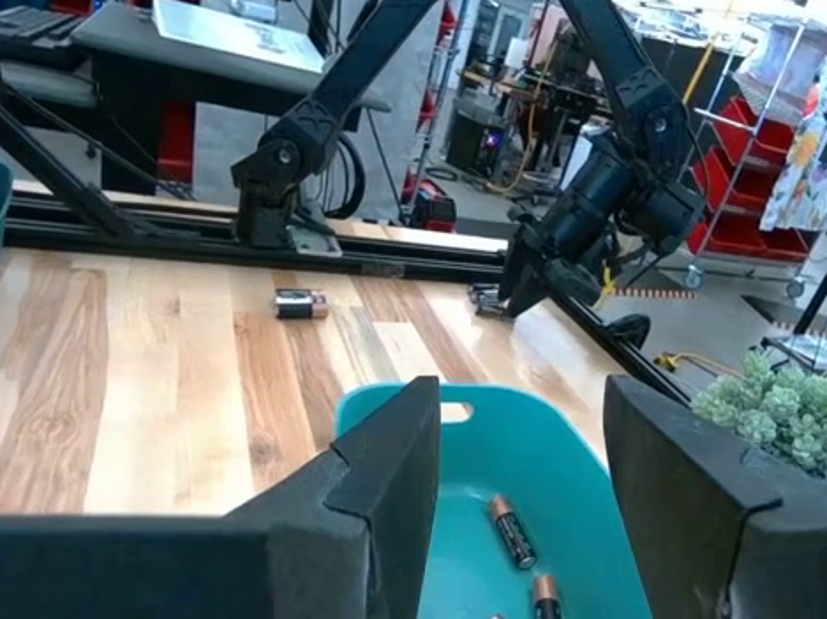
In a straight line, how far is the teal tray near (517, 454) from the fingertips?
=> Roughly 28.2 cm
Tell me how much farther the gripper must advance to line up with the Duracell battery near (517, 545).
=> Roughly 17.7 cm
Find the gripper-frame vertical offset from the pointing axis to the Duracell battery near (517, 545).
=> Down by 20.3 cm
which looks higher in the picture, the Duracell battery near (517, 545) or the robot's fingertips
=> The robot's fingertips
